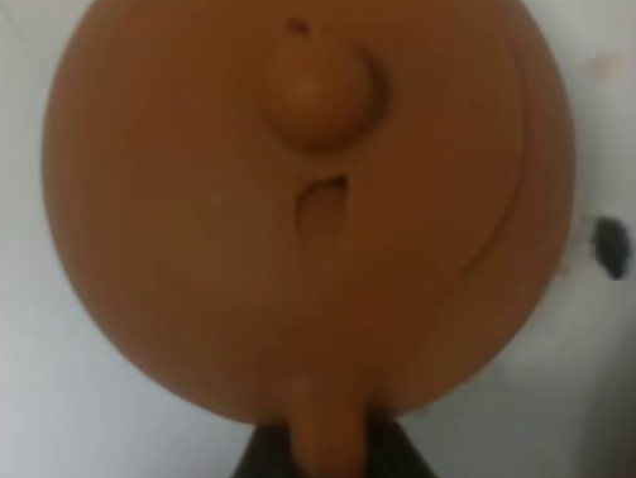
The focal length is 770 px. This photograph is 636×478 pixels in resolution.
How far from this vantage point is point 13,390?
16.0 cm

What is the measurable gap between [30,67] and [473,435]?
124 mm

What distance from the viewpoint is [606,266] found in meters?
0.172

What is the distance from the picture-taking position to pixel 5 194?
163 millimetres

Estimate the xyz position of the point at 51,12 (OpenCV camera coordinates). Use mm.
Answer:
(-57, -49, 167)

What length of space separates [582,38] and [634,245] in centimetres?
4.7

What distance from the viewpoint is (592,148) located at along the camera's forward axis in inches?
6.83

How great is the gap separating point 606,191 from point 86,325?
11.7 centimetres

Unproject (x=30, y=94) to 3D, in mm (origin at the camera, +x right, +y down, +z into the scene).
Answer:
(-62, -31, 166)

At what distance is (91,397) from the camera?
6.44 inches

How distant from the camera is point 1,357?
161mm

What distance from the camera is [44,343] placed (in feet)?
0.530

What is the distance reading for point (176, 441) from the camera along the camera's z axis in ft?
0.540

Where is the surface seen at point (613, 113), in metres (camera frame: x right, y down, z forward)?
(0.065, -0.028, 0.174)

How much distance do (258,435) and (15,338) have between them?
0.076m

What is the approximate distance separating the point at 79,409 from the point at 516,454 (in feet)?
0.310

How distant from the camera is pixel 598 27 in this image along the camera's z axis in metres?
0.175

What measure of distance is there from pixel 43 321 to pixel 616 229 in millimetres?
125
